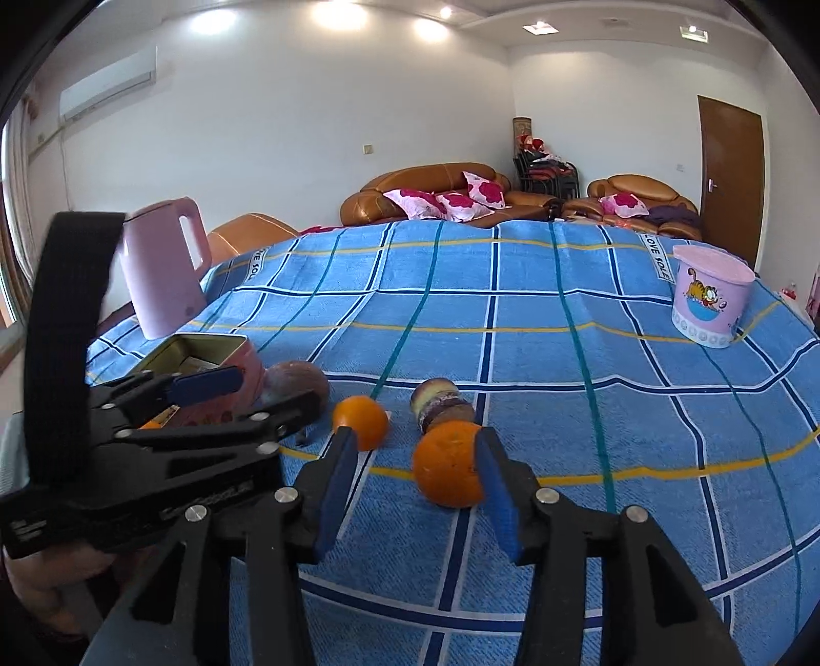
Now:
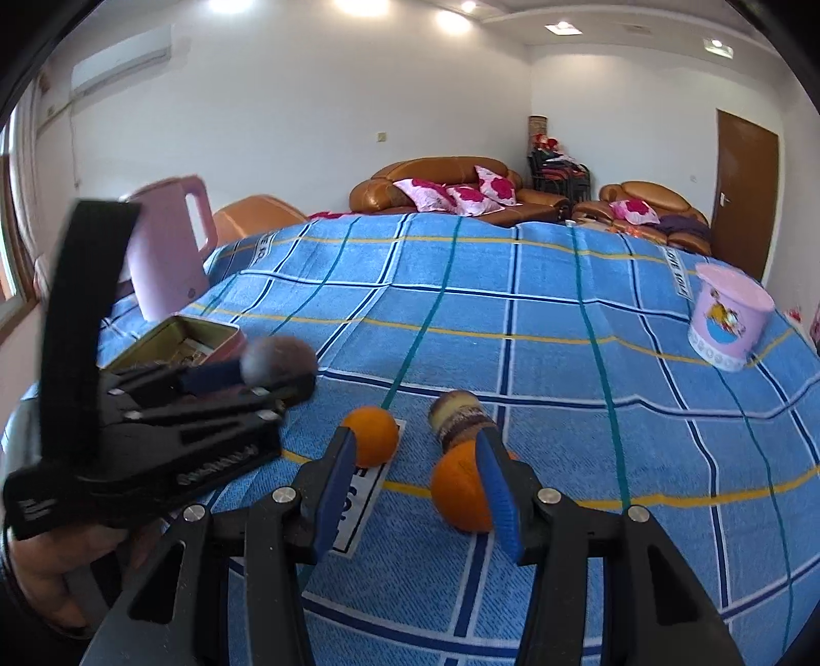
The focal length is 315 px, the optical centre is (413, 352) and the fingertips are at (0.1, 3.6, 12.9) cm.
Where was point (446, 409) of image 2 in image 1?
[425, 396]
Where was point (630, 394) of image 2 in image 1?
[608, 374]
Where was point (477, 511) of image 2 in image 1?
[458, 489]
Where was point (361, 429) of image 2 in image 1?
[352, 422]
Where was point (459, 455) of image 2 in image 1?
[437, 436]
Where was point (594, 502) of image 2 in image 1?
[574, 478]
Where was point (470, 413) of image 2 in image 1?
[446, 397]
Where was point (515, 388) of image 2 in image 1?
[495, 376]
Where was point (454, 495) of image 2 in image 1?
[435, 474]
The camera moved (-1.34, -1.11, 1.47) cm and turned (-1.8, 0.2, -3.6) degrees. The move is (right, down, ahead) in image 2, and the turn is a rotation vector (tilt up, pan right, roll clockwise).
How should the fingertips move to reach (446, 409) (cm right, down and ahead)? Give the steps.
In image 1: (425, 396)
Lens distortion: small
With the camera's turn undone = (425, 396) rotated by (1.8, -0.2, 3.6) degrees = (421, 387)
Shift in x = 421 - 446 = -25 px
Pixels from centre = 421 - 413 = 8 px
Depth = (focal length * move right - pixels from centre * move ahead) / shift = (315 * (-1.34) - 8 * 1.47) / (-25) = (-422.1 - 11.76) / (-25) = -433.86 / (-25) = 17.4 cm
Right of the camera = (x - centre x) * depth / focal length = (446 - 413) * 17.4 / 315 = 1.8 cm
Down from the camera = (y - centre y) * depth / focal length = (409 - 352) * 17.4 / 315 = 3.1 cm
From the fingertips = (right, down, depth) - fingertips = (1.8, 3.1, 17.4) - (0.1, 3.6, 12.9) = (1.7, -0.5, 4.5) cm
Would the fingertips close on that exact spot? no
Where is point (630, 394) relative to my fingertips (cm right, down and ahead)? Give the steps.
In image 1: (608, 374)
Lens distortion: too large to triangulate
Depth ≈ 18.8 cm
Right of the camera ≈ 15.7 cm
Down from the camera ≈ 3.0 cm
From the fingertips = (right, down, depth) - fingertips = (15.7, 3.0, 18.8) - (0.1, 3.6, 12.9) = (15.6, -0.6, 5.9) cm
Would the fingertips close on that exact spot? no
